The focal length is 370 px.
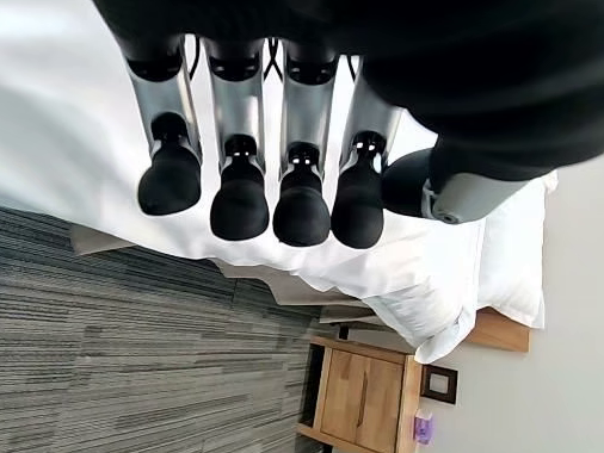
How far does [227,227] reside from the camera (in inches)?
4.58

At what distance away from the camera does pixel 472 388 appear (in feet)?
5.111

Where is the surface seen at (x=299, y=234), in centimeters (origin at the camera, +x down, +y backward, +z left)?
(0.2, -11.3, 0.1)

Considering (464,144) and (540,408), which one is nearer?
(464,144)

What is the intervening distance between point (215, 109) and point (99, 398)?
89.8cm

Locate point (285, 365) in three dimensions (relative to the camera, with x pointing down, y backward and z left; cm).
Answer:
(55.3, -146.9, 6.5)

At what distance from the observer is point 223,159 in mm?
132

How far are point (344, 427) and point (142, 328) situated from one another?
102.2 centimetres

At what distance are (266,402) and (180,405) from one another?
0.446 meters

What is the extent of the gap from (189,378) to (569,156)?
43.69 inches

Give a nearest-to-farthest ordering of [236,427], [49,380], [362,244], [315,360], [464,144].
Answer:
[464,144] → [362,244] → [49,380] → [236,427] → [315,360]

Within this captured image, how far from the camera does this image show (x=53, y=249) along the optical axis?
2.293 ft

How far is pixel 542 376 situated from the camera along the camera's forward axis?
4.816 ft

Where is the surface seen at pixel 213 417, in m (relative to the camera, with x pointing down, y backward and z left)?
(0.582, -1.118, 0.270)

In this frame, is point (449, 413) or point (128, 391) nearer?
point (128, 391)

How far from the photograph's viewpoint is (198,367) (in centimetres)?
105.1

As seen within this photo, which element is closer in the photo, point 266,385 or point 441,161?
point 441,161

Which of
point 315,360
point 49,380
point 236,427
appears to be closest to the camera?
point 49,380

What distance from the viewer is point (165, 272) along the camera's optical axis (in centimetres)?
92.9

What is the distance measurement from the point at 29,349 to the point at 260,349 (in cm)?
75.2

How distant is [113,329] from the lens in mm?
823

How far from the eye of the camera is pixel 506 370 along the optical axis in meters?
1.523

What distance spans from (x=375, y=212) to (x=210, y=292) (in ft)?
3.318
